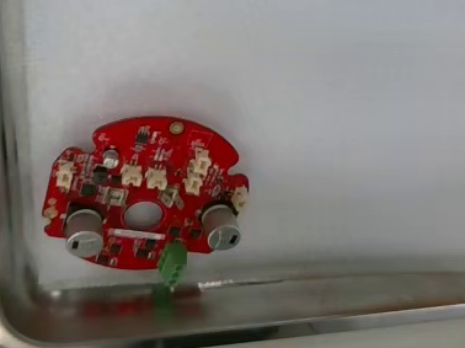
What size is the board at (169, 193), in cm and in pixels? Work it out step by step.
True size: about 9.2 cm
Opposite edges: (46, 193), (247, 193)
Size in the image = 247 - 46 = 201 px
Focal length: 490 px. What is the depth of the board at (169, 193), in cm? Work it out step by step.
Distance from the camera = focal length * true size / size in the image = 490 * 9.2 / 201 = 22.4 cm
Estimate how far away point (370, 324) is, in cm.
26.1
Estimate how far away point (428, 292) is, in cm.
27.6
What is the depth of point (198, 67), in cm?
21.2
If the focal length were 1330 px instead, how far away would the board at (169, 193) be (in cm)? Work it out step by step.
Distance from the camera = focal length * true size / size in the image = 1330 * 9.2 / 201 = 60.9 cm
